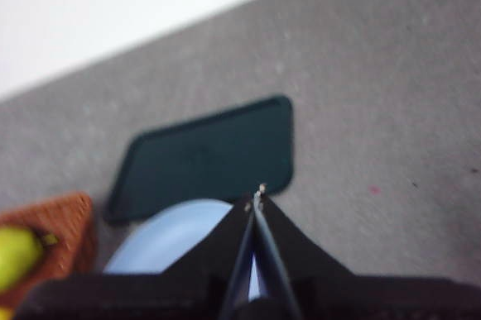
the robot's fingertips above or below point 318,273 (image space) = above
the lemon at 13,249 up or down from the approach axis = down
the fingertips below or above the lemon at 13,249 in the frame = above
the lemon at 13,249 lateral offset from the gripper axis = left 28.6 centimeters
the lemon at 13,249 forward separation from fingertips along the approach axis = 24.8 centimeters
